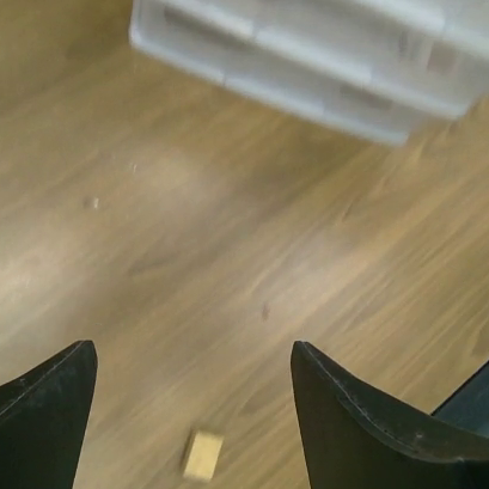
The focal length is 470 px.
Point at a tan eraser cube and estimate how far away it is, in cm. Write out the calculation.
Position in the image: (205, 445)
Edges: (195, 479), (208, 433)
Size in pixels = √((208 − 195)² + (479 − 433)²) = 48 px
True size ≈ 3.4 cm
Depth = focal length × true size ÷ size in pixels = 470 × 3.4 ÷ 48 = 33.3 cm
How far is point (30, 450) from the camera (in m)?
0.097
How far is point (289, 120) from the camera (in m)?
0.367
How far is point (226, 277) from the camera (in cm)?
35.6
